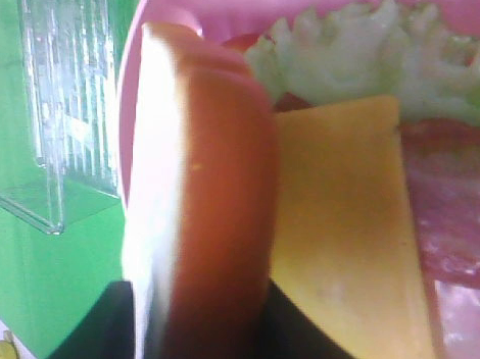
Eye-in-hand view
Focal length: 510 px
**The lettuce at [394, 47] left of the gripper?**
No.

**How far does the TCP still need to travel forward to reach the level of the lettuce at [394, 47]? (Unit: millimeters)**
42 millimetres.

